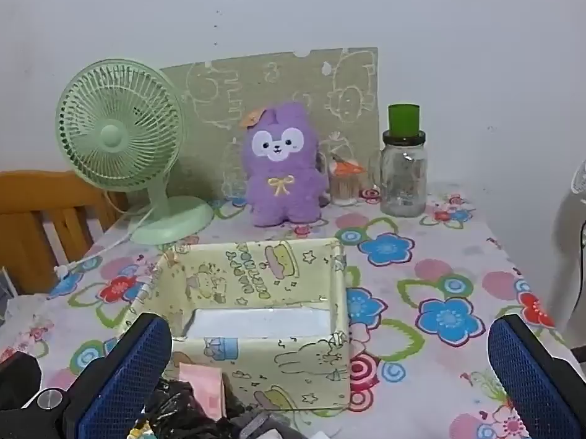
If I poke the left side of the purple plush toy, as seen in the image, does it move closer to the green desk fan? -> No
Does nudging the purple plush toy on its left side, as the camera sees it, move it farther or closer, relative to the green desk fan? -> Farther
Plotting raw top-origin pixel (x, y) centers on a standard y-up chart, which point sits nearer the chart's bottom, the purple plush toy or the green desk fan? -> The green desk fan
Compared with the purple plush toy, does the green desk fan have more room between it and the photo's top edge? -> No
